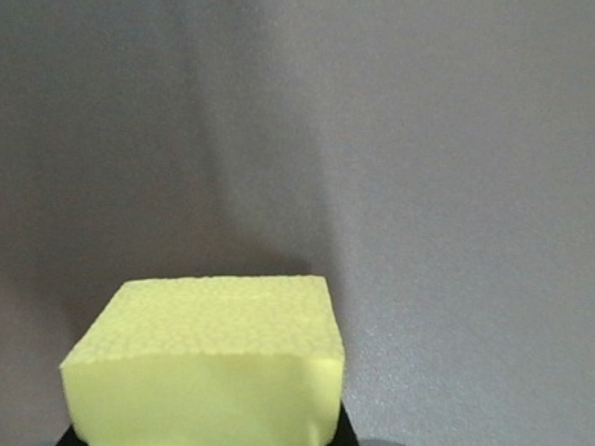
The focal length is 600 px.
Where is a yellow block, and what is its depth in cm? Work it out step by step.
Location: (203, 382)
Edge pixels: (71, 415), (336, 415)
Size in the image = 336 − 71 = 265 px
Actual size ≈ 5.5 cm
Distance = focal length × actual size ÷ size in the image = 600 × 5.5 ÷ 265 = 12.5 cm
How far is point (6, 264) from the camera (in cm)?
18.2
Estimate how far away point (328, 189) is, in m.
0.184
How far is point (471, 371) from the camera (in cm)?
18.5
